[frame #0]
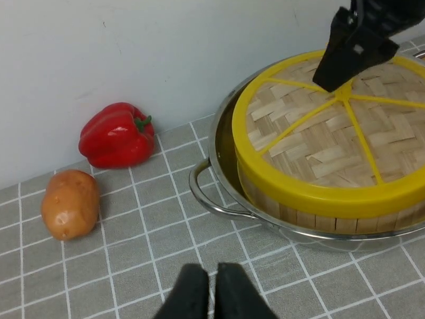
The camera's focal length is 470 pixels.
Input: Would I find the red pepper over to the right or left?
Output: Left
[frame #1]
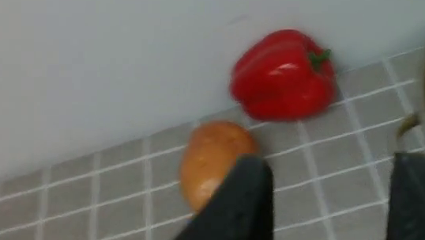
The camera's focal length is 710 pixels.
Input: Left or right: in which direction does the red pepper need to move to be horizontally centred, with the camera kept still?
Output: Left
